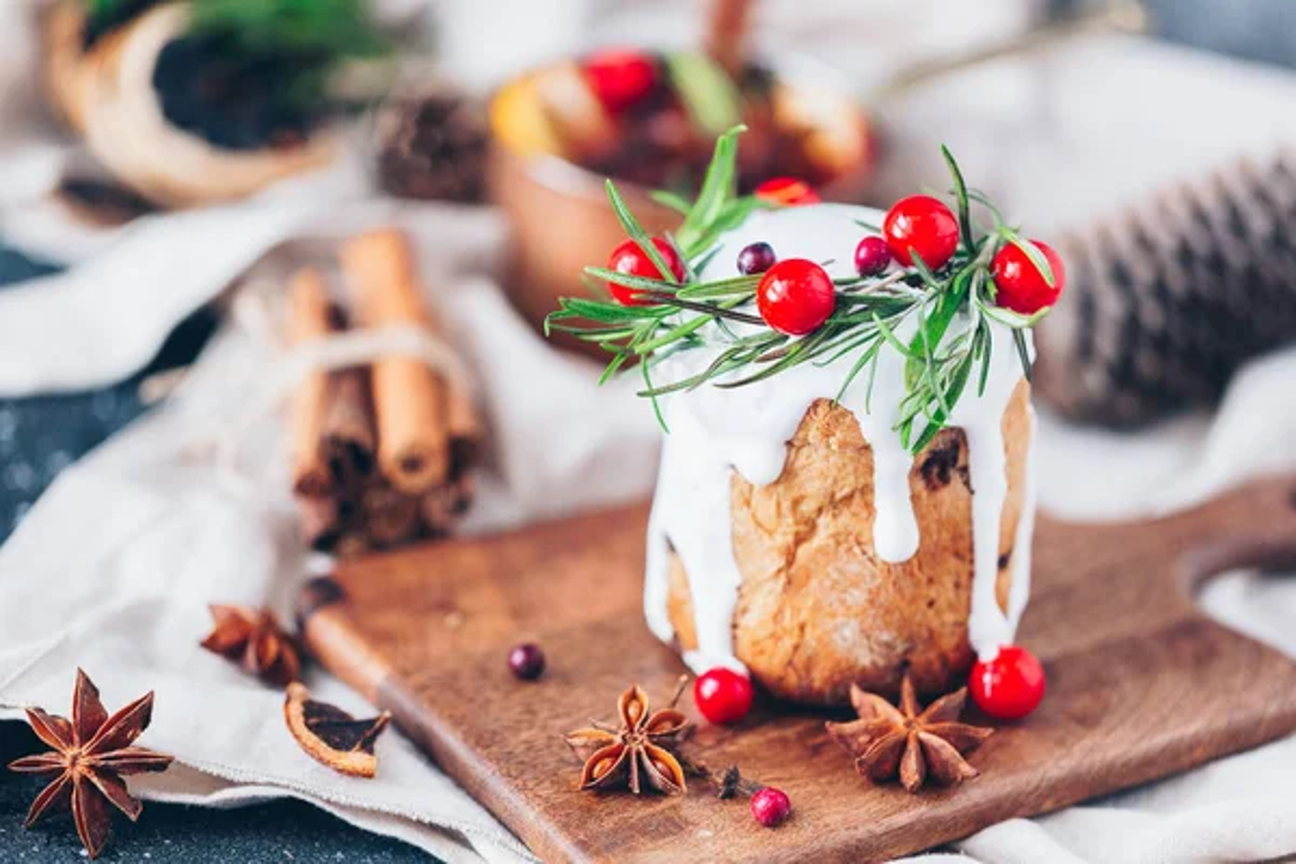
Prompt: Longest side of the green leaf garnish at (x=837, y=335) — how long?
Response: 84 millimeters

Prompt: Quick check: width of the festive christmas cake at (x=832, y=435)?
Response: 69 millimeters

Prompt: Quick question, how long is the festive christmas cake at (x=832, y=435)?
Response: 108 millimeters

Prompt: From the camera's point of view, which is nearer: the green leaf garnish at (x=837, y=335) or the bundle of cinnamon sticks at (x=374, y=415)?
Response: the green leaf garnish

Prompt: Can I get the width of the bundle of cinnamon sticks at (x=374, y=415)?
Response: 41 millimeters

